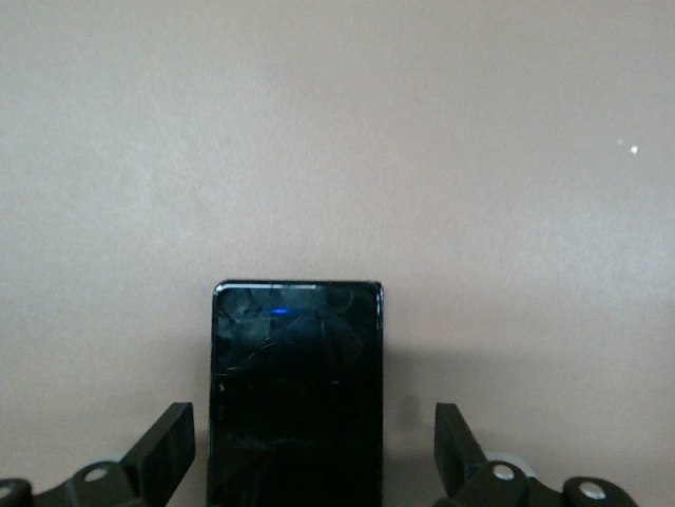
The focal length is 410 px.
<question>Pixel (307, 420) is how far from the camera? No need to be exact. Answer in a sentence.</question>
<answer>Seen from the camera, pixel (307, 420) lies at a depth of 16cm.</answer>
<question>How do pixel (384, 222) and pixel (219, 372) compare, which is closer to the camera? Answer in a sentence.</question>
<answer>For pixel (384, 222) versus pixel (219, 372), closer to the camera is pixel (219, 372).</answer>
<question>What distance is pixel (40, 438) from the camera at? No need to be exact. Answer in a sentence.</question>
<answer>Pixel (40, 438) sits 16cm from the camera.</answer>
